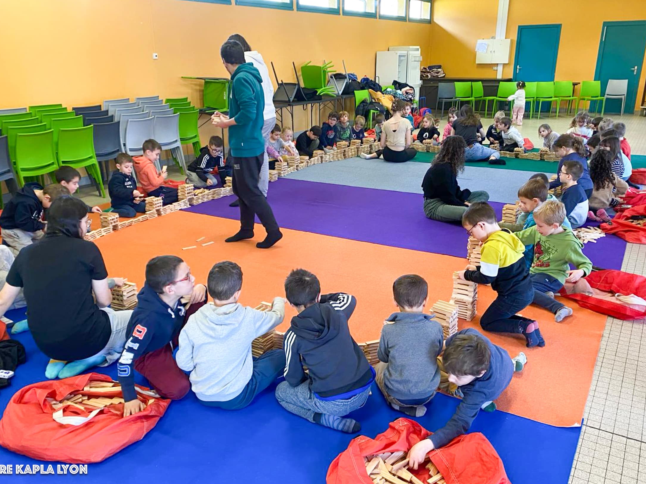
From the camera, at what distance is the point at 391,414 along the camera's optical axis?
2656 millimetres

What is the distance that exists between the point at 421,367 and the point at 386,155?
21.2ft

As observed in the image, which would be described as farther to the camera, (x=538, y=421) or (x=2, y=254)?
(x=2, y=254)

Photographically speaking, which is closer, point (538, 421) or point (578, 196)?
point (538, 421)

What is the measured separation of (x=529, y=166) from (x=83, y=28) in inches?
297

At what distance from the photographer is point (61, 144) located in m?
6.19

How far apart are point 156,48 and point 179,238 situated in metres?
5.66

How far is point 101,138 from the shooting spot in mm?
6906

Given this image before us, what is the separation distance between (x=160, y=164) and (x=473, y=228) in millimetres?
6819

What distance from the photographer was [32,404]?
2.53 meters

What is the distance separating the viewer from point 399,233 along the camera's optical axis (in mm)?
5179

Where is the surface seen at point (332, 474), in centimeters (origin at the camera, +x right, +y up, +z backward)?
(4, -102, -220)

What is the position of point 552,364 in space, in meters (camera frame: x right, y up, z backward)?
(1.37, -0.73, -3.02)

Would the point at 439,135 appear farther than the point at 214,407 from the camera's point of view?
Yes

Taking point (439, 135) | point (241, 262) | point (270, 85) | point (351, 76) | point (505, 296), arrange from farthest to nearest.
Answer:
point (351, 76) > point (439, 135) > point (270, 85) > point (241, 262) > point (505, 296)

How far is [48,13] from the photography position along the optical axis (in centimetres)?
764

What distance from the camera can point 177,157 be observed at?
8.25 meters

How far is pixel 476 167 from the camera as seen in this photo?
8126 mm

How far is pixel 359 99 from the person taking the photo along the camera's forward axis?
41.0ft

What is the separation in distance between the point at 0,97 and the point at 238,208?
4.24 metres

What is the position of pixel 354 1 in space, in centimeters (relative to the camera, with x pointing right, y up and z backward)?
(89, 674, -1410)

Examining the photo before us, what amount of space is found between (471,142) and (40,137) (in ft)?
20.5

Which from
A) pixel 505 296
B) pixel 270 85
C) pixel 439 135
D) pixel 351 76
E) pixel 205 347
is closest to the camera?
pixel 205 347
